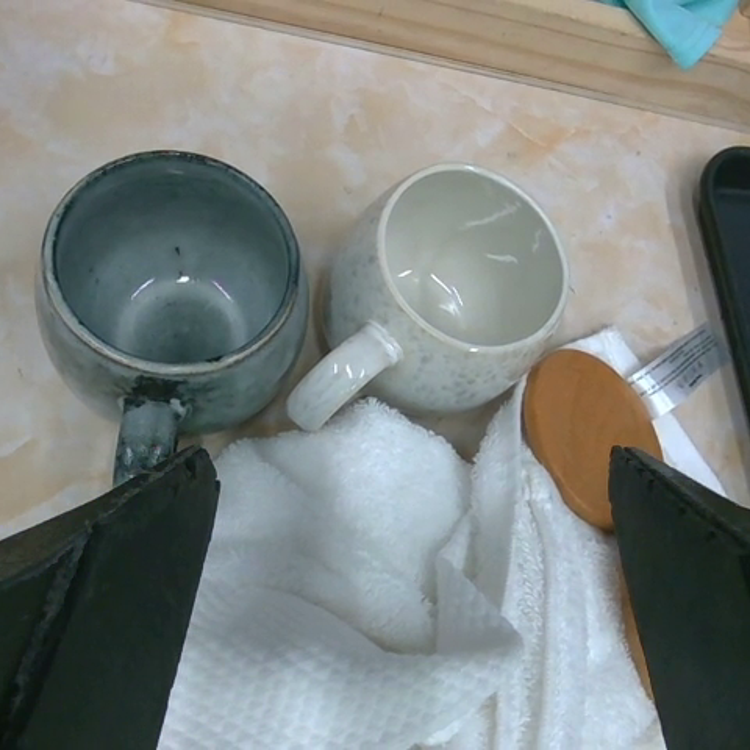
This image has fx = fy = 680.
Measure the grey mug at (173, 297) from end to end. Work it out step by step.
Physical size: about 9.6 cm
Edge pixels: (106, 164), (236, 422)
Size in pixels = sqrt((236 - 106)^2 + (422 - 164)^2) = 289 px
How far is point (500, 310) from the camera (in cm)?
30.3
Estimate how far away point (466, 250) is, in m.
0.301
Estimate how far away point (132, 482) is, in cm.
11.8
